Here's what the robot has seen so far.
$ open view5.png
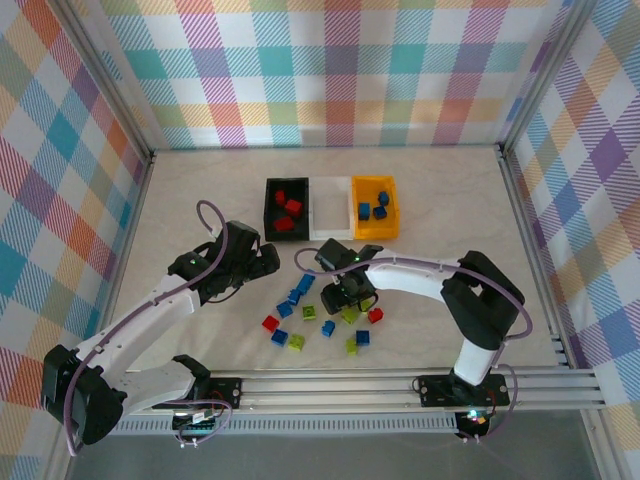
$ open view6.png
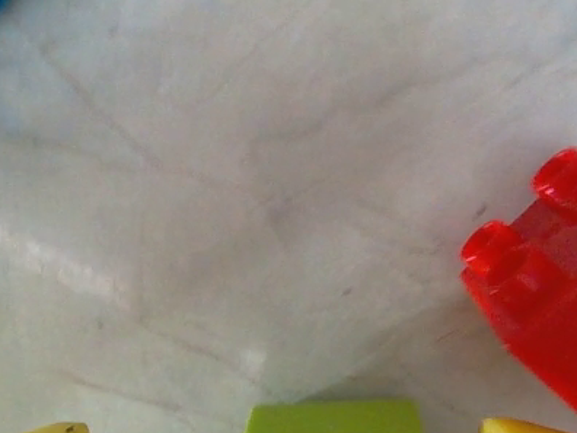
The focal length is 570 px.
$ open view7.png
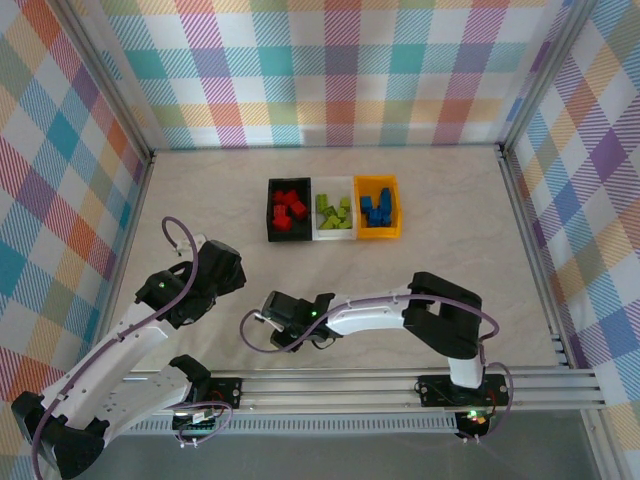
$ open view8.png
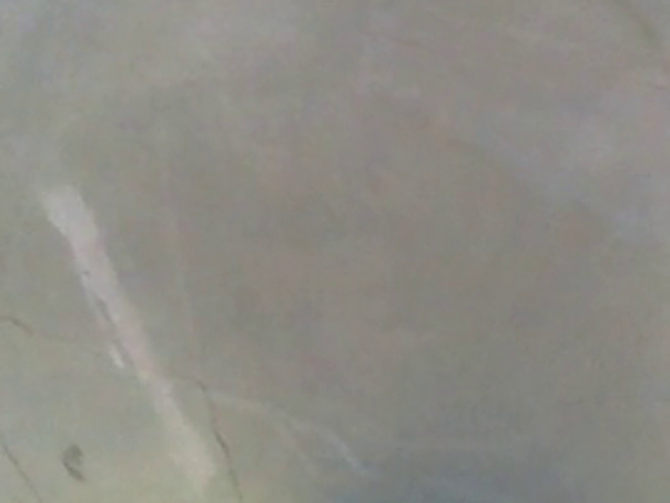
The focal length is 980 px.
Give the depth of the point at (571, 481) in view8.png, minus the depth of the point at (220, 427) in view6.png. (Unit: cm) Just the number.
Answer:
-2.1
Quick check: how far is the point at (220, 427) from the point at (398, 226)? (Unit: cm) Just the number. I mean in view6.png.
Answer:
5.6
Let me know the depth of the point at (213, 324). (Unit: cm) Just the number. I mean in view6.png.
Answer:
11.2
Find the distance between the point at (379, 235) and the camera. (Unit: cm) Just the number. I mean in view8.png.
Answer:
10.0
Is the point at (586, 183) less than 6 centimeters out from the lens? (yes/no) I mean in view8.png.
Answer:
No.
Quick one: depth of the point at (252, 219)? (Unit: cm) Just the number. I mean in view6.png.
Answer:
10.7
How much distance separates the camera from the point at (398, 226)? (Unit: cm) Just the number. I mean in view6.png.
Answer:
10.5
